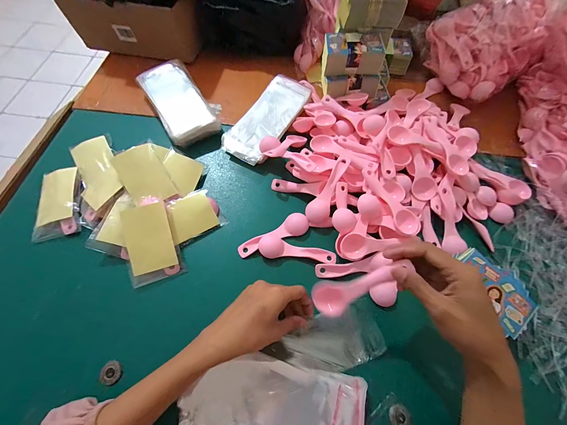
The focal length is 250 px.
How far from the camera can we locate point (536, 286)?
0.36 metres

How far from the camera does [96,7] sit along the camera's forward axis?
19.74 inches

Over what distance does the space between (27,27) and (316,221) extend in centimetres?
255.0

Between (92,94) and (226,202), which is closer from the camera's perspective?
(226,202)

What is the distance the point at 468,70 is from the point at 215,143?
0.50 metres

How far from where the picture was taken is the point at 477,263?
335mm

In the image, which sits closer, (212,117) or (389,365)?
(389,365)

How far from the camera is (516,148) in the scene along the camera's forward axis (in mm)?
458

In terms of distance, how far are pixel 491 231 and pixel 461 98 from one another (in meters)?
0.28

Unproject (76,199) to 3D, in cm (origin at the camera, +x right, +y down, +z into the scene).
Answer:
(-31.8, -2.0, 39.0)

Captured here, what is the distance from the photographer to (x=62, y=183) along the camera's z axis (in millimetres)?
396

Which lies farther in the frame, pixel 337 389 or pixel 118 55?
pixel 118 55

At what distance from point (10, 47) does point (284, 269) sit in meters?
2.54

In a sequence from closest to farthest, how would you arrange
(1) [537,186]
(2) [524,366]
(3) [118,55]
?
1. (2) [524,366]
2. (1) [537,186]
3. (3) [118,55]

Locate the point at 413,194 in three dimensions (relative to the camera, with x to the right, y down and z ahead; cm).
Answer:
(20.4, -2.8, 39.9)

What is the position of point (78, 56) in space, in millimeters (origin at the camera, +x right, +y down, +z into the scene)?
(-1496, -1135, 1845)

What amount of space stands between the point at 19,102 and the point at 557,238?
2.63 meters

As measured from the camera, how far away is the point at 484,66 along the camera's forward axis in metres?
0.47

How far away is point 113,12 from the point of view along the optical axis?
0.52m

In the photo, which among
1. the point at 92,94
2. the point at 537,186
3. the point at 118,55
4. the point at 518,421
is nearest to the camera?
the point at 518,421

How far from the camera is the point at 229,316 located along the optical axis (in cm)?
26.8

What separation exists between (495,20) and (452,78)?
108mm

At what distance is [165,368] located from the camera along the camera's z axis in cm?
25.0
